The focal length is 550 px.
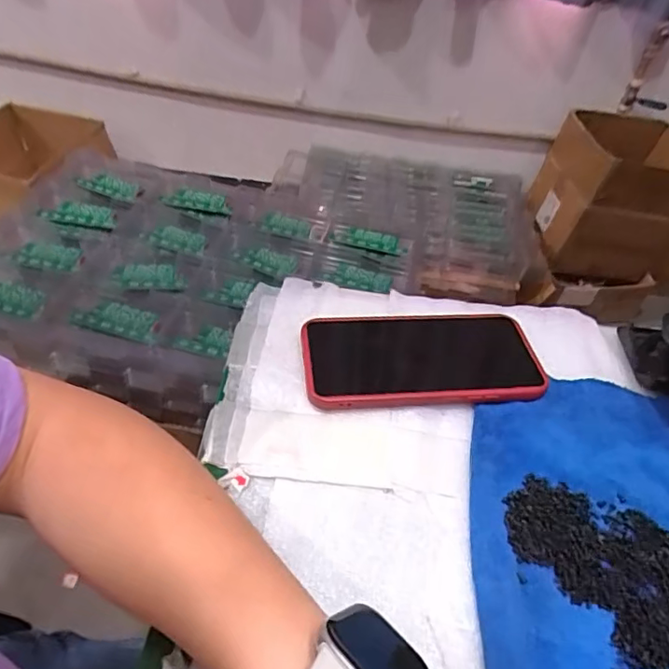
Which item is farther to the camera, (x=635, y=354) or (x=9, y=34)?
(x=9, y=34)

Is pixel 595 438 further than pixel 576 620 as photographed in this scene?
Yes

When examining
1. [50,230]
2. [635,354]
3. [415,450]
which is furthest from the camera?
[50,230]

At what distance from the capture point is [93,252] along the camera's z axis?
33.78 inches

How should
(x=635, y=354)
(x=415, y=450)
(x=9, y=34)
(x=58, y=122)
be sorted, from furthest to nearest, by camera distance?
(x=58, y=122) > (x=9, y=34) > (x=635, y=354) > (x=415, y=450)

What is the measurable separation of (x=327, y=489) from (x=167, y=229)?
0.699 metres

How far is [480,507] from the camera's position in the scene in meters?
0.312

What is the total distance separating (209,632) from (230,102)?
141.8cm

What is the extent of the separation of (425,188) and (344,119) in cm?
30.7

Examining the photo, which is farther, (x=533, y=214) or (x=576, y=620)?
(x=533, y=214)

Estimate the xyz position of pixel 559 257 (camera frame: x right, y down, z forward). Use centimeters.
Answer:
(64.1, -21.8, 153.5)

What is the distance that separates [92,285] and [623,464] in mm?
727

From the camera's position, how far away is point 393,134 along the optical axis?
1607mm

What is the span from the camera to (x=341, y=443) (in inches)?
13.17

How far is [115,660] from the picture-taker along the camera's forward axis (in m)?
0.419

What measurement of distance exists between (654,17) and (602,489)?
144.4cm

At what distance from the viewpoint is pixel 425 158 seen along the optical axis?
1.648 metres

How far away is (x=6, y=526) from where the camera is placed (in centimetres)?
101.7

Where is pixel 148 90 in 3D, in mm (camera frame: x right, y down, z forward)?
(-487, -643, 1450)

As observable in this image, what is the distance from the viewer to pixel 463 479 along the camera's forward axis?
326 millimetres

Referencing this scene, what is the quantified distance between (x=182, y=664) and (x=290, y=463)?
112 mm

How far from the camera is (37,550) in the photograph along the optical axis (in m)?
1.015

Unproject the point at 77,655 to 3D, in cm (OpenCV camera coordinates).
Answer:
(-19.5, 24.5, 42.3)
